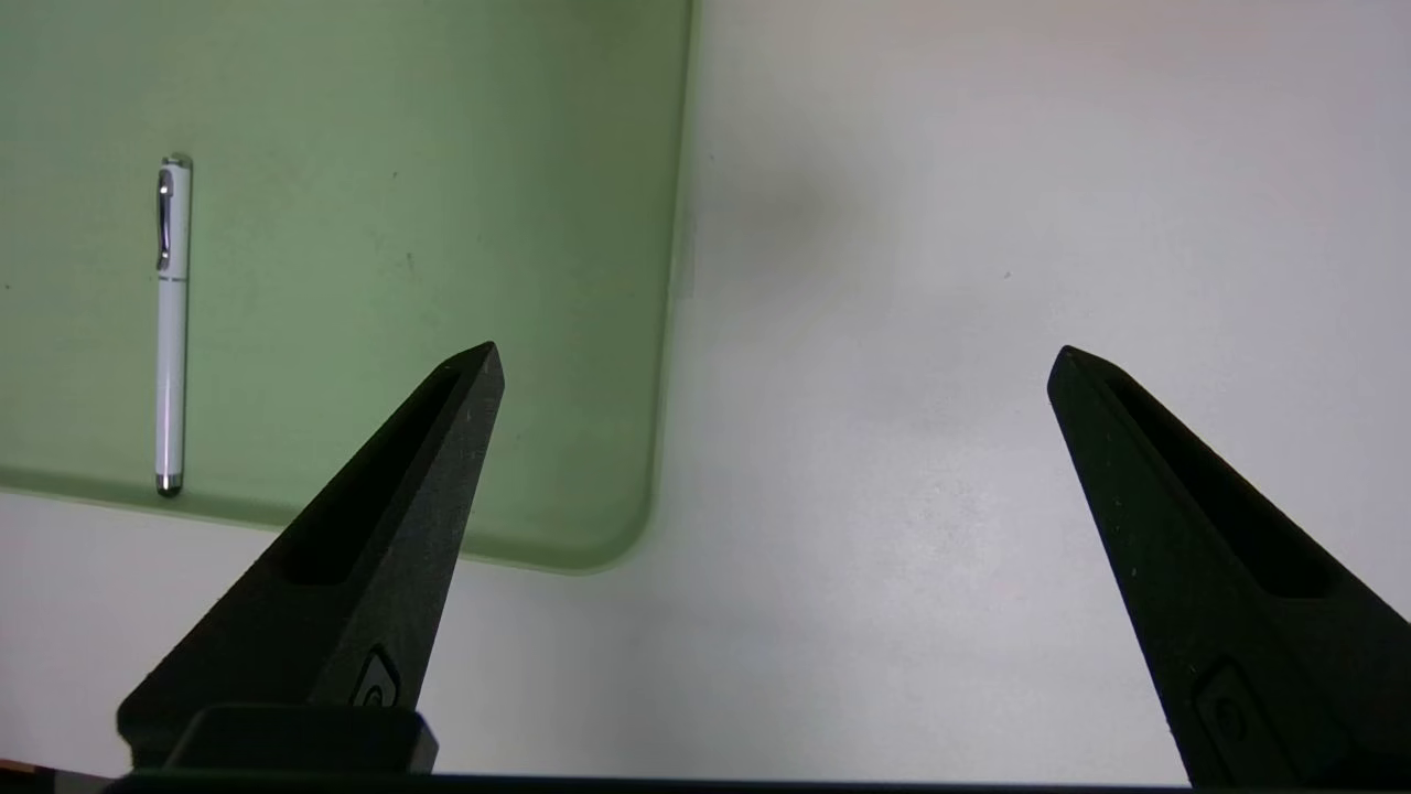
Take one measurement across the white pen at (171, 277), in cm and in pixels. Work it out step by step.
Actual span ≈ 13.9 cm
Edge pixels: (165, 495), (175, 156)
Span in pixels = √((175 - 165)² + (495 - 156)²) = 339 px
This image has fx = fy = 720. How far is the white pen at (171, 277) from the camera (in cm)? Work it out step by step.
Depth = focal length · actual span / span in pixels = 720 · 13.9 / 339 = 29.5 cm
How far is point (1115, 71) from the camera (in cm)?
25.7
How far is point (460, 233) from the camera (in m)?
0.28
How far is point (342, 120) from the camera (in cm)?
28.2
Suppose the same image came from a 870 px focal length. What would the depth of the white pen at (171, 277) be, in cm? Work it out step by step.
Depth = focal length · actual span / span in pixels = 870 · 13.9 / 339 = 35.7 cm
